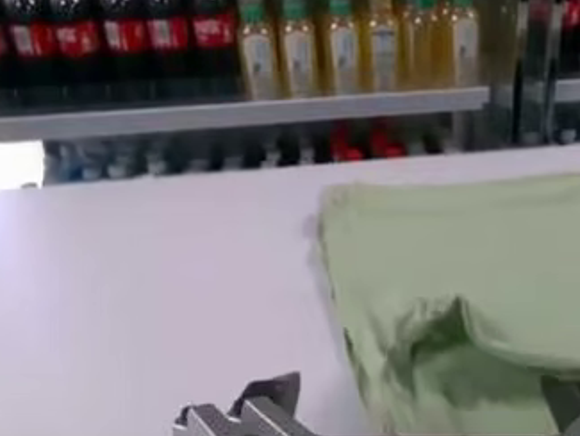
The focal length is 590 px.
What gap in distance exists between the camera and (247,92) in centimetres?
106.1

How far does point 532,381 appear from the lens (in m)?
0.27

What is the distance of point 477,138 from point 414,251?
2.789 ft

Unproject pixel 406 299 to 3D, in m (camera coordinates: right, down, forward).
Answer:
(0.067, 0.047, 0.332)

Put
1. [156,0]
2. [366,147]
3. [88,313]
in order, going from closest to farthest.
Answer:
1. [88,313]
2. [156,0]
3. [366,147]

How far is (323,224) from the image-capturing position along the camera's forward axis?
41.6 centimetres

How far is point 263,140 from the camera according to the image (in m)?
1.27

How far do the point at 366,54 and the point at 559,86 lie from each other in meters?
0.36

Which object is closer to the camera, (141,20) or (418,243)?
(418,243)

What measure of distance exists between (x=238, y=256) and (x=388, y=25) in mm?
732

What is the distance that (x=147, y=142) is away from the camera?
4.154ft

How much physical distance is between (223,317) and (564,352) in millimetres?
185

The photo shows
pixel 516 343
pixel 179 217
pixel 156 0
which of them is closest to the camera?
pixel 516 343

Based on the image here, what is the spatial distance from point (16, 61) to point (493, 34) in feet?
2.60

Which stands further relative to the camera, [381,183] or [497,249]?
[381,183]

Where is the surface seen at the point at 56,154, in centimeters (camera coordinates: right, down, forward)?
(-47.9, -13.0, 133.1)

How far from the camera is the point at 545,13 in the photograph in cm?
88.7

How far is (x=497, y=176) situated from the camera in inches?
18.99

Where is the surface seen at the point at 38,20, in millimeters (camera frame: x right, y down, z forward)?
(-388, -308, 1012)

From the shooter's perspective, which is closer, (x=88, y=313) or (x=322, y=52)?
(x=88, y=313)

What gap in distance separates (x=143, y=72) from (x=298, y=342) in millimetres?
840

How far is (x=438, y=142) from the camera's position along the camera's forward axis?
1.24 meters

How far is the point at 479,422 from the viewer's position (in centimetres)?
26.0
